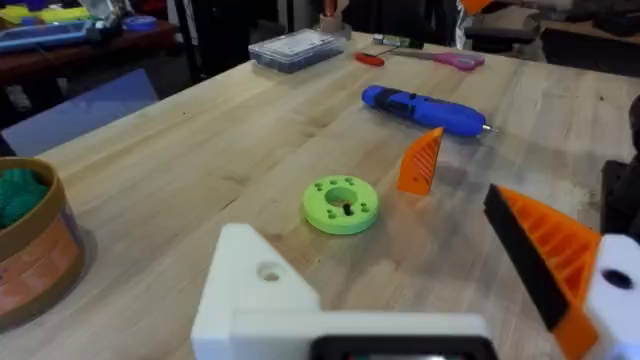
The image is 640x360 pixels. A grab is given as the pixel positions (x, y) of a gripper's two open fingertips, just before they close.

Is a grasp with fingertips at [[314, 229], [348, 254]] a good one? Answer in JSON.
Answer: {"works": false, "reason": "finger_hits_object"}

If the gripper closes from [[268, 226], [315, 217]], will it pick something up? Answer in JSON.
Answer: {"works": false, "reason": "finger_hits_object"}

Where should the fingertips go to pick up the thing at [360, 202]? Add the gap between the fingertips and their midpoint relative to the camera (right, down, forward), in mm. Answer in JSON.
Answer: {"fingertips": [[331, 244], [339, 204]], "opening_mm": 66, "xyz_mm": [21, 44, 406]}

